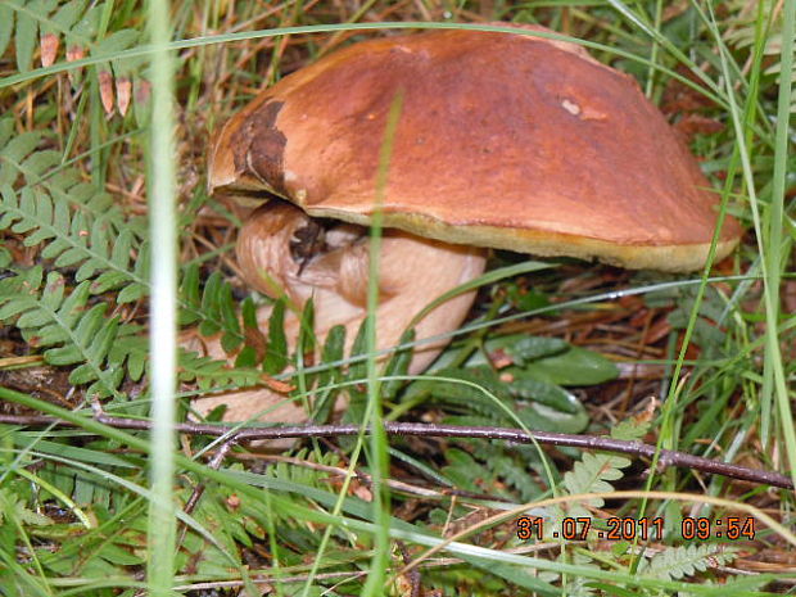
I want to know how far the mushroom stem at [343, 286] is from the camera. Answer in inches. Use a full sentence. The depth of the mushroom stem at [343, 286] is 15.0 in.
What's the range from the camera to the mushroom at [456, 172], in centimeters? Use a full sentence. Measured from the camera, the mushroom at [456, 172] is 31.8 cm away.
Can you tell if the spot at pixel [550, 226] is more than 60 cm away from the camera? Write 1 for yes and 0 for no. 0
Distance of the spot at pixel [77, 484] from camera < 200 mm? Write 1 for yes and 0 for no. 0
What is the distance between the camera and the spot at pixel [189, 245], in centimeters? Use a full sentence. The depth of the spot at pixel [189, 245] is 43.6 cm.
